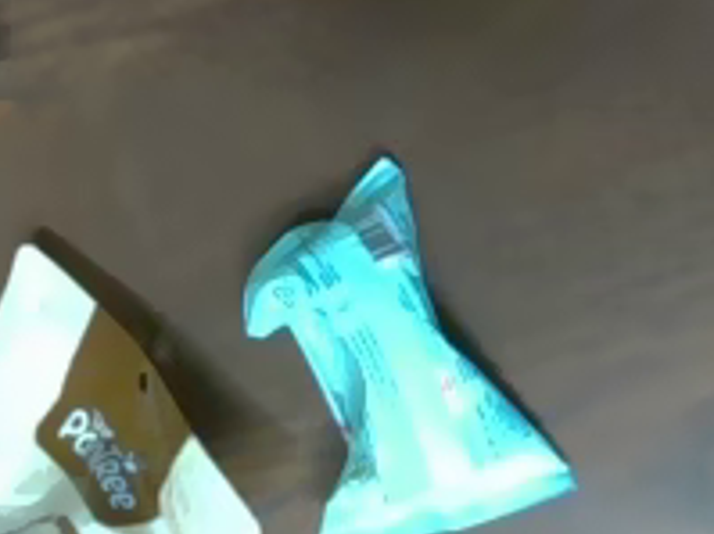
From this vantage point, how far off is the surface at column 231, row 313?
0.441m

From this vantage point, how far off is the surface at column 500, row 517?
0.418m

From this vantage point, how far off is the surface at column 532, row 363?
0.423m

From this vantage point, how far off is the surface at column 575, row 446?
0.418m

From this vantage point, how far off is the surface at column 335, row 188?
0.441m

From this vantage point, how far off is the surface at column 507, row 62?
0.437m

